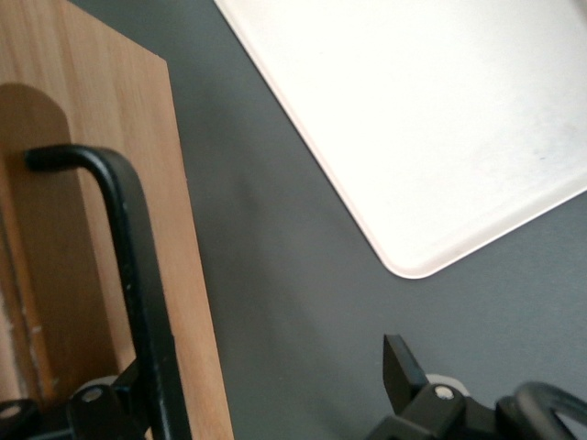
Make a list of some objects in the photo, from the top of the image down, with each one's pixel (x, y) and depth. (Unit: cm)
- wooden drawer: [66, 76]; 13.8 cm
- white tray: [443, 128]; 34.2 cm

